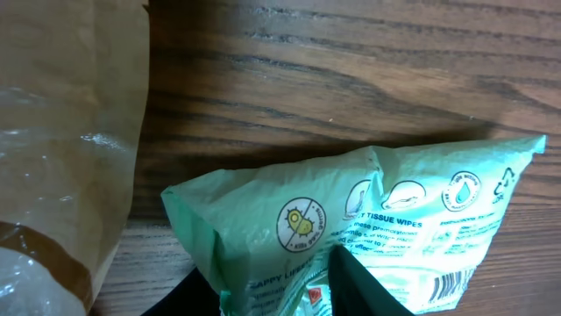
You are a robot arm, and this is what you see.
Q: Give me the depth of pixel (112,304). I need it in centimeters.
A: roughly 10.1cm
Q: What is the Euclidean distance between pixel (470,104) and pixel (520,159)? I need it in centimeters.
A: roughly 2.6cm
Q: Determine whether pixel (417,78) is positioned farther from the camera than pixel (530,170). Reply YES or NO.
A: NO
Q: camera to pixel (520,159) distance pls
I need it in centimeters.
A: roughly 8.8cm
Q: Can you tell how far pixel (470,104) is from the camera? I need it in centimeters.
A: roughly 10.4cm
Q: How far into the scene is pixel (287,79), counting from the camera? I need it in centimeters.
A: roughly 8.1cm
